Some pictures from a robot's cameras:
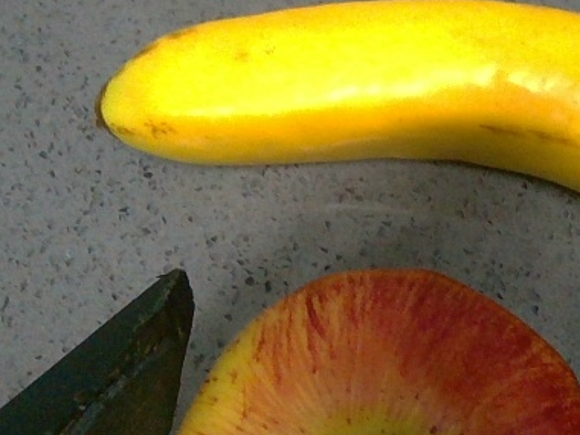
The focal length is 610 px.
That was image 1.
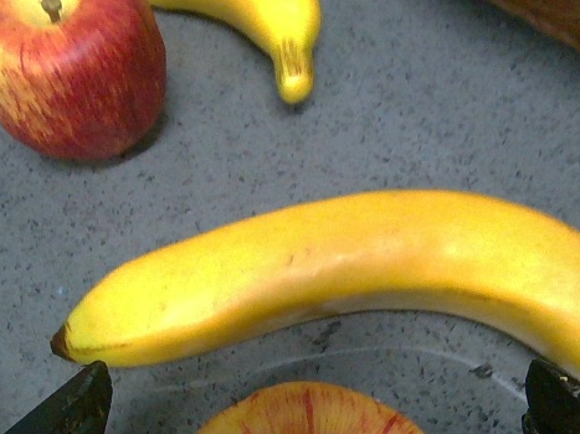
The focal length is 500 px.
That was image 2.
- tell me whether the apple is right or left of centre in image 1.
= right
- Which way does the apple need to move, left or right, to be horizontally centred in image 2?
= right
